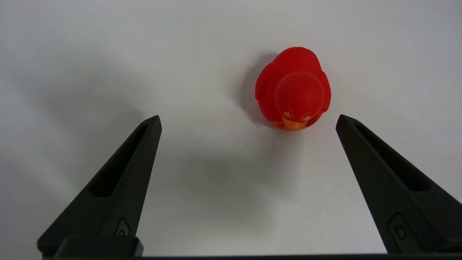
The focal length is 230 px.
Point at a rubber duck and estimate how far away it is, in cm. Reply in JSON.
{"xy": [292, 87], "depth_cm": 12.0}
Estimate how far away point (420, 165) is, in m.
0.153
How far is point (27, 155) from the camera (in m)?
0.157
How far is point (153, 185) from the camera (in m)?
0.153
